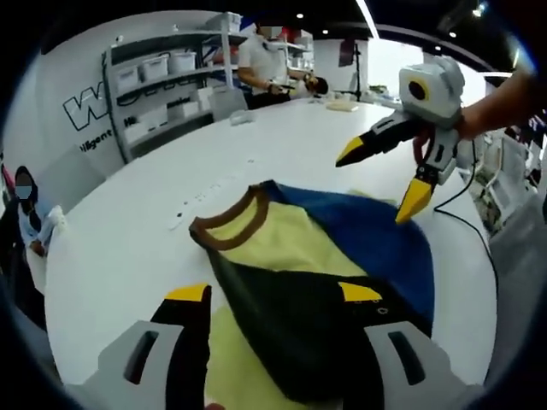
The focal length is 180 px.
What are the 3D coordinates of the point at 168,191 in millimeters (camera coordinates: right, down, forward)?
(-250, -29, 367)

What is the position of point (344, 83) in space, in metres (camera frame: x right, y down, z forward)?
(1.800, -3.212, 3.779)

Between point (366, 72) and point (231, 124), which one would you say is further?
point (366, 72)

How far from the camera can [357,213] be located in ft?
0.802

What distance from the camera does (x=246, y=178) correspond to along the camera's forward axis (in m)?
0.381

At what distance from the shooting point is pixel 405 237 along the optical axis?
0.204m

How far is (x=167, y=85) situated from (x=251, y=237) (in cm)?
269.6

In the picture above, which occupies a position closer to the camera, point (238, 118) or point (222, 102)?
point (238, 118)

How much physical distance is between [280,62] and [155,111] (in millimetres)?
1480

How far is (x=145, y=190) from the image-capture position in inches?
15.15

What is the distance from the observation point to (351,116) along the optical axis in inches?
34.03

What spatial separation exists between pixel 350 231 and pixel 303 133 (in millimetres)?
478

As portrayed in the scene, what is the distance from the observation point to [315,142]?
53.3cm

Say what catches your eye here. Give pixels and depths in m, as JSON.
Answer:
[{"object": "white table", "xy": [128, 231], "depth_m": 0.269}, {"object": "brown collar", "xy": [229, 229], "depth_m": 0.258}, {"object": "garment", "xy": [316, 256], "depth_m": 0.209}]

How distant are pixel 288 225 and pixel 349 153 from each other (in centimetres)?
12.9

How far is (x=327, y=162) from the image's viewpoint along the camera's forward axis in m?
0.416

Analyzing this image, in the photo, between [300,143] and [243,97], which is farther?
[243,97]

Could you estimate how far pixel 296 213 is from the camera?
26.7 cm
